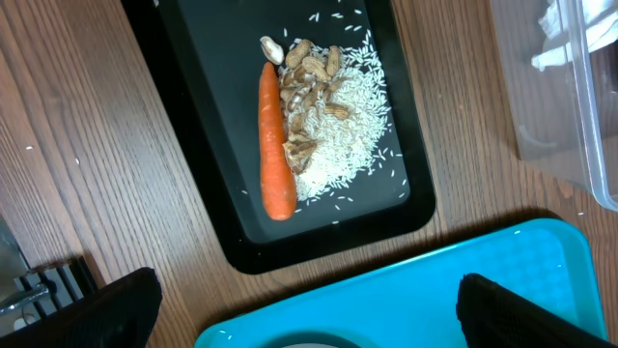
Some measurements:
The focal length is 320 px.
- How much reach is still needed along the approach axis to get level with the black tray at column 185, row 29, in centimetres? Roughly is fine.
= 22
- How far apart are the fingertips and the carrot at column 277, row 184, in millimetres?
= 177
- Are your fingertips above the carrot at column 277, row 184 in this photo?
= no
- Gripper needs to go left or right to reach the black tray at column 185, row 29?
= left
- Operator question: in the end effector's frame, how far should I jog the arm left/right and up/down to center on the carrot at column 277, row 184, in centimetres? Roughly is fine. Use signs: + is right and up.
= -3, -5
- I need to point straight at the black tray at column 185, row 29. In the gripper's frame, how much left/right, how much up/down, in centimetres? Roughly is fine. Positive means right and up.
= -11, 7
